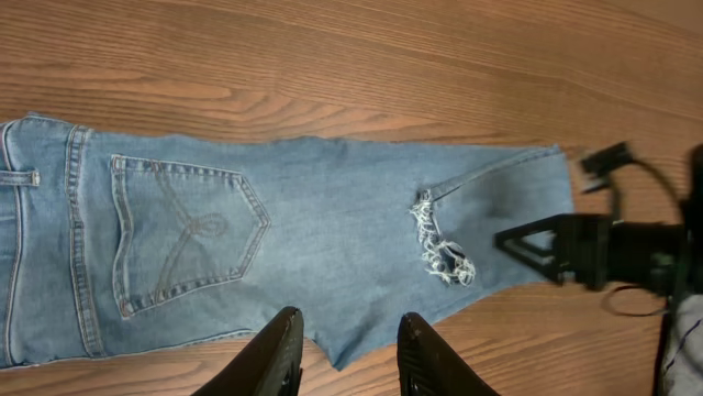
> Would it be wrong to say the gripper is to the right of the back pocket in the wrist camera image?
no
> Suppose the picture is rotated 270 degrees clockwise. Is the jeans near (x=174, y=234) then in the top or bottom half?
bottom
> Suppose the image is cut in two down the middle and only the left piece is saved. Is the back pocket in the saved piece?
yes
